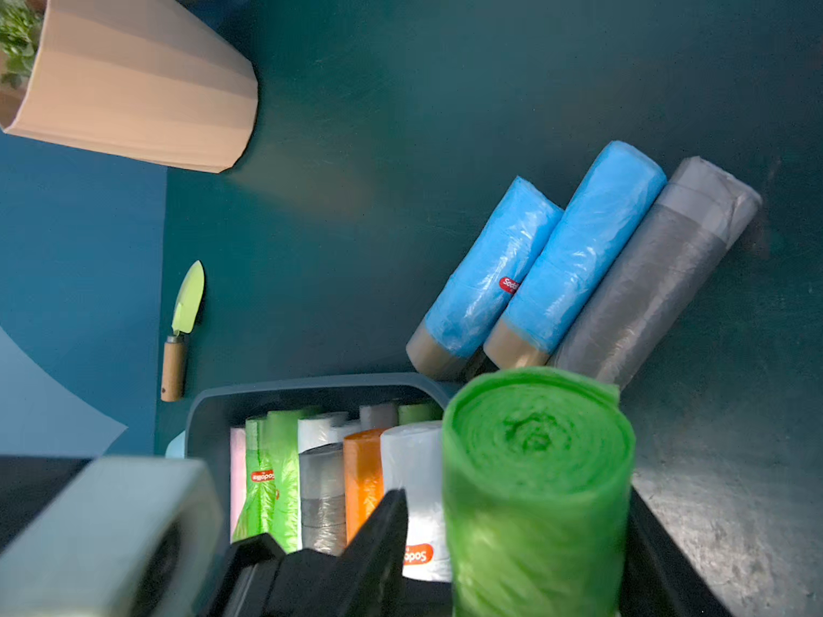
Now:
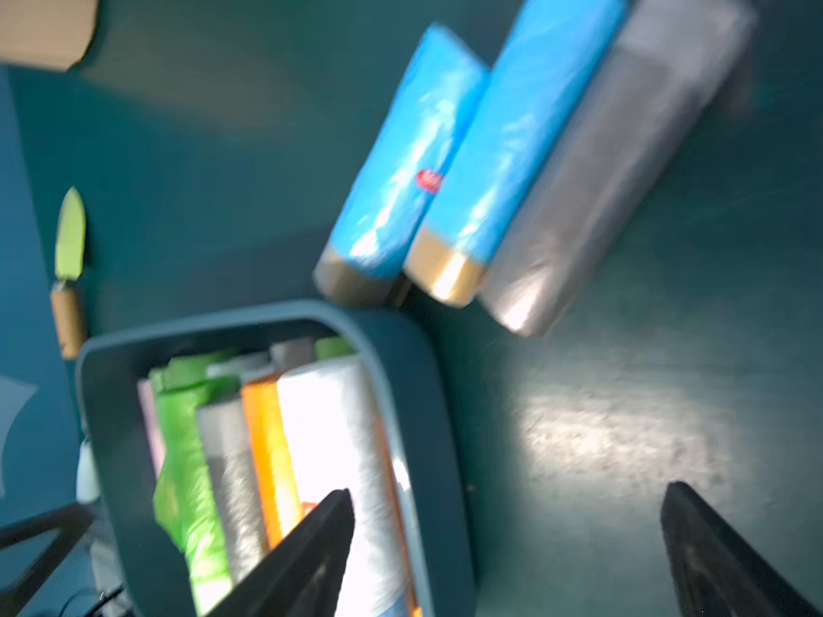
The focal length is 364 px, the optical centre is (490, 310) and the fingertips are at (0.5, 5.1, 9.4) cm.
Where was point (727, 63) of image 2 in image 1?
[743, 223]
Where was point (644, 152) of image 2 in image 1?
[682, 280]
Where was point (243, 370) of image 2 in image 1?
[328, 426]
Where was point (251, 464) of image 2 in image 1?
[343, 508]
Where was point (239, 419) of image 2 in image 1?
[338, 467]
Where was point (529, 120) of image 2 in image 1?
[591, 250]
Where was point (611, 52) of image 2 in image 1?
[654, 209]
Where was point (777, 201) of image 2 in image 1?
[792, 322]
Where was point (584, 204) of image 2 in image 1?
[633, 315]
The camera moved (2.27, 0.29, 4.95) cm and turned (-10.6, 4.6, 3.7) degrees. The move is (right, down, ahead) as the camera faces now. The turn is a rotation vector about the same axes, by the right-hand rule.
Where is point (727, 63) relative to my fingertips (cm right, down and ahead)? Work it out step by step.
Same point in image 1: (743, 223)
Lens distortion: small, but non-square pixels can throw off triangulation
Estimated depth ≈ 14.0 cm
Right of the camera ≈ 9.2 cm
Down from the camera ≈ -8.9 cm
From the fingertips = (right, down, depth) - fingertips = (9.2, -8.9, 14.0) - (0.5, 5.1, 9.4) = (8.7, -14.0, 4.6) cm
Between the fingers? no
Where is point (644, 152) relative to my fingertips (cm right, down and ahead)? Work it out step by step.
Same point in image 1: (682, 280)
Lens distortion: small, but non-square pixels can throw off triangulation
Estimated depth ≈ 15.0 cm
Right of the camera ≈ 6.4 cm
Down from the camera ≈ -6.1 cm
From the fingertips = (right, down, depth) - fingertips = (6.4, -6.1, 15.0) - (0.5, 5.1, 9.4) = (5.9, -11.2, 5.6) cm
Between the fingers? no
